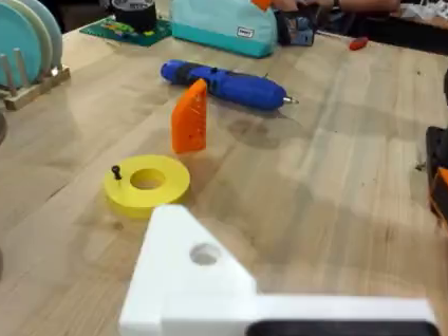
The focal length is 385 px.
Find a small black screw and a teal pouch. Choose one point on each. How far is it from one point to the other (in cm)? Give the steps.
Small black screw: at (115, 172), depth ≈ 40.0 cm
Teal pouch: at (225, 22), depth ≈ 76.1 cm
Difference across the image ≈ 29.9 cm
Depth difference = 76.1 - 40.0 = 36.1 cm
Total distance = √(difference across the image² + depth difference²) = √(29.9² + 36.1²) = 46.9 cm
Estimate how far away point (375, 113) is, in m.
0.621
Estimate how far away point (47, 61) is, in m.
0.548
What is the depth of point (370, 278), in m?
0.353
